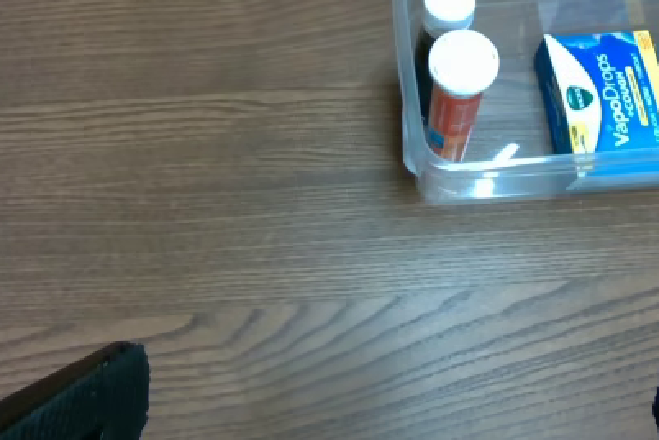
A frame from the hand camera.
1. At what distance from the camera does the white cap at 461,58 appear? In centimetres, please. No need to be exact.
Around 26 centimetres.
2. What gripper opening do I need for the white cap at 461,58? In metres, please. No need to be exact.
Around 0.03 metres.
